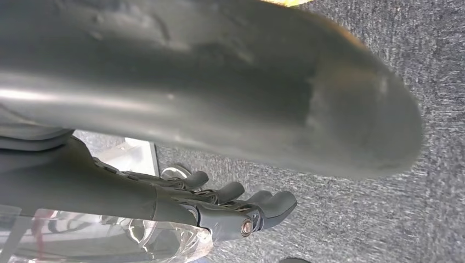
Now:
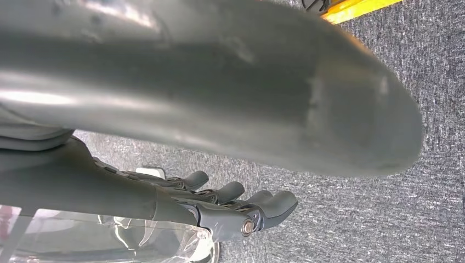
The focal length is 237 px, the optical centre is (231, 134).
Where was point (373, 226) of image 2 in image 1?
[347, 194]
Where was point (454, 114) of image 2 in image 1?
[433, 94]
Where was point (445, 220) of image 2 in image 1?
[409, 190]
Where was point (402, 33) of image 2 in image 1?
[397, 9]
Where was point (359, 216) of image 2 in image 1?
[335, 184]
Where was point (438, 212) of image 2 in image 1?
[405, 184]
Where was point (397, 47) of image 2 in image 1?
[391, 23]
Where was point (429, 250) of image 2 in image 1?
[392, 215]
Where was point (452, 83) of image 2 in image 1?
[436, 64]
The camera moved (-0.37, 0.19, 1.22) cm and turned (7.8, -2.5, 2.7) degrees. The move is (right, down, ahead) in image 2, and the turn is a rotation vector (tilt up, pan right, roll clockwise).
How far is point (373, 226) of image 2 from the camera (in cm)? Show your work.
Same point in image 1: (347, 194)
Lens distortion: small
Without the rotation = (347, 194) rotated by (-7.8, 2.5, -2.7) degrees = (369, 225)
Disparity in x = 369 − 373 = -4 px, too small to triangulate
Estimated depth ≈ 59.4 cm
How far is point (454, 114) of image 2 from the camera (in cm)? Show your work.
Same point in image 1: (433, 94)
Lens distortion: small
Without the rotation = (433, 94) rotated by (-7.8, 2.5, -2.7) degrees = (447, 116)
Disparity in x = 447 − 454 = -7 px, too small to triangulate
Estimated depth ≈ 45.2 cm
